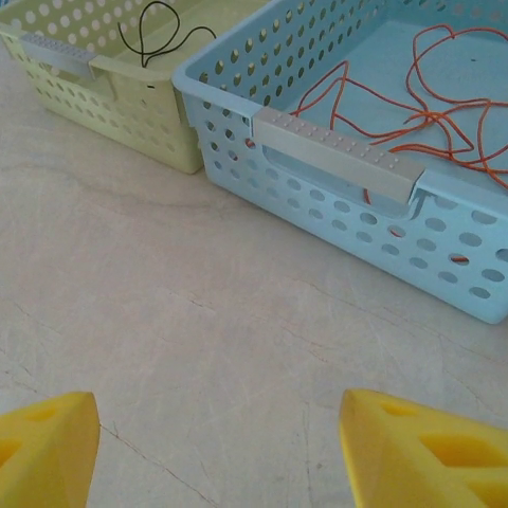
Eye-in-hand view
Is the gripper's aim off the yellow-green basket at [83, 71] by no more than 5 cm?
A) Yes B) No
B
